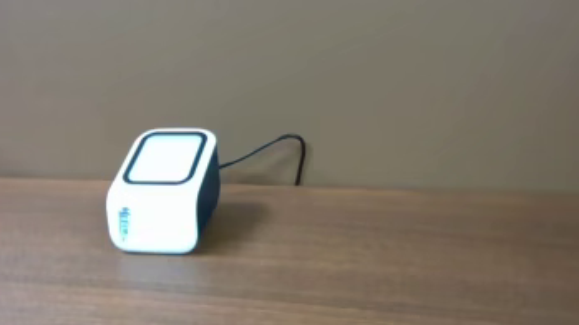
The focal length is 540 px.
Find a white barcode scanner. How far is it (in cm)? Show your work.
Pixel: (165, 191)
Opposite edges: (110, 190), (219, 190)
Apparent size = 219 - 110 = 109 px
Actual size ≈ 10.5 cm
Distance from the camera = focal length · actual size / apparent size = 540 · 10.5 / 109 = 52.0 cm
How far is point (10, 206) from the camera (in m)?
0.628
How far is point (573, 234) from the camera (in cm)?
51.6
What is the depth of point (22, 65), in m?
0.647
